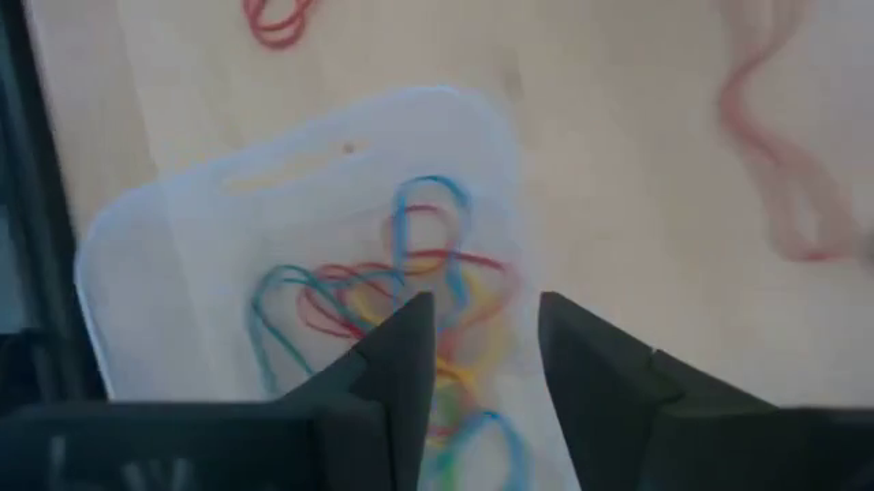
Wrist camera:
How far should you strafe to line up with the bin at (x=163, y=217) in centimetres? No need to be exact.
Left: 14 cm

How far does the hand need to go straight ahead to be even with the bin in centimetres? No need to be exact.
Roughly 11 cm

